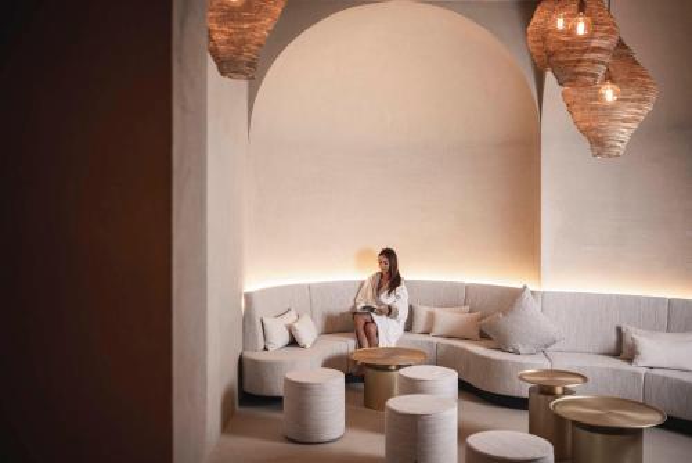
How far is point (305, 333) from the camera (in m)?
6.566
